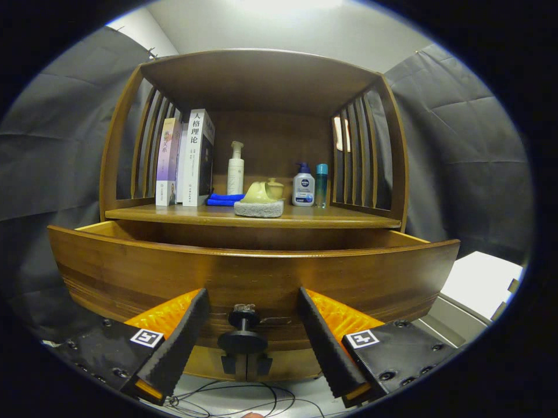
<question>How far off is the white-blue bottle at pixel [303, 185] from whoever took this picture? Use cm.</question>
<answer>about 53.2 cm</answer>
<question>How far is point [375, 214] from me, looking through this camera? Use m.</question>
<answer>about 0.386 m</answer>
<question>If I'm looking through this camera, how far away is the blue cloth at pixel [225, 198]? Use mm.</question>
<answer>about 441 mm</answer>
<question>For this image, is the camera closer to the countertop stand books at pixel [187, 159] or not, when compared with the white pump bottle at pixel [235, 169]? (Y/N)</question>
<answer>Y</answer>
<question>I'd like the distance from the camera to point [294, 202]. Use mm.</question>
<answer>about 546 mm</answer>
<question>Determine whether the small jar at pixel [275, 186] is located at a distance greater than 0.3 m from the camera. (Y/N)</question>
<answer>Y</answer>
